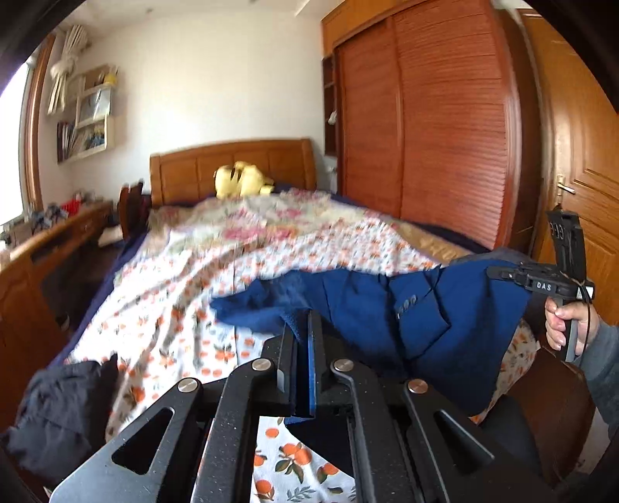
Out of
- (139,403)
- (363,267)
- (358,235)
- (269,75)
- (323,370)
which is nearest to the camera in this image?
(323,370)

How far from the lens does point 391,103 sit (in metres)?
1.100

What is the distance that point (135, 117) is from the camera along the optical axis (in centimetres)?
132.5

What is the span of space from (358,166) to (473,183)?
0.947 metres

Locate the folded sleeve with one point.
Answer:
[417, 310]

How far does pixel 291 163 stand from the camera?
1934 mm

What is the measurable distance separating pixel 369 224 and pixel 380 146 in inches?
24.55

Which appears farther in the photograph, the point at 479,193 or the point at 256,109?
the point at 256,109

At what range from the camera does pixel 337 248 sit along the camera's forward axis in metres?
0.912

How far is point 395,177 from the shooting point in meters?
1.267

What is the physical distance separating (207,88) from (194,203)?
1.011 meters

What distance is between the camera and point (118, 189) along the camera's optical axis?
59.30 inches

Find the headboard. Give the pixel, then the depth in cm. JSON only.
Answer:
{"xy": [200, 170], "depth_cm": 167.4}

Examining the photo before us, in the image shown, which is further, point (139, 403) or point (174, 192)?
point (174, 192)

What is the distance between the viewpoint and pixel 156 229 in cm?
122.5

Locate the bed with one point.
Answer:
(186, 271)

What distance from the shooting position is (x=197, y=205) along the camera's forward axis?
4.997 ft

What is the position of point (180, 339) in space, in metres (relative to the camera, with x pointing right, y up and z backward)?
(-0.279, -0.180, -0.464)

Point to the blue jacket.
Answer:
(445, 310)

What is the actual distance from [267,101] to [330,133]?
2.106 feet

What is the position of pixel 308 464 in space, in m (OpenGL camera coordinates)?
(0.006, -0.267, -0.227)
